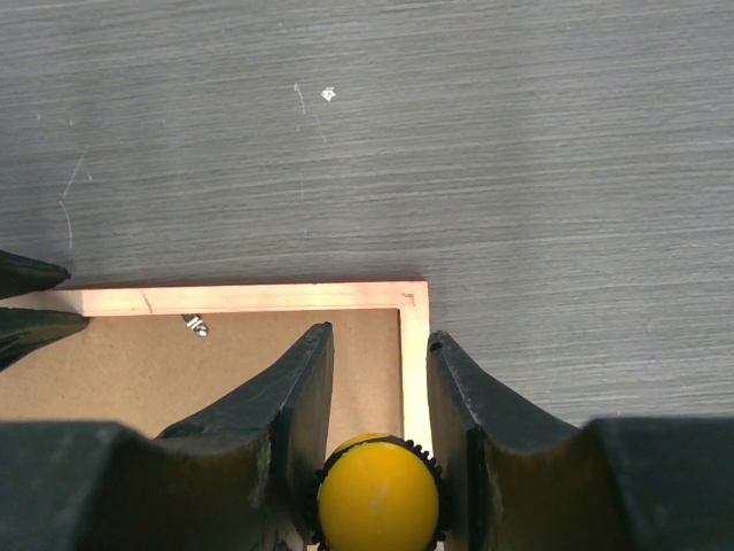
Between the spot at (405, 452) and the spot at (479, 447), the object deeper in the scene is the spot at (405, 452).
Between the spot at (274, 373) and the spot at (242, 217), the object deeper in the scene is the spot at (242, 217).
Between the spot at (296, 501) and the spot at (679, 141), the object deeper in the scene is the spot at (679, 141).
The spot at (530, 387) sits 0.286 m from the camera.
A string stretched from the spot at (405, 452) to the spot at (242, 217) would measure 0.232 m.
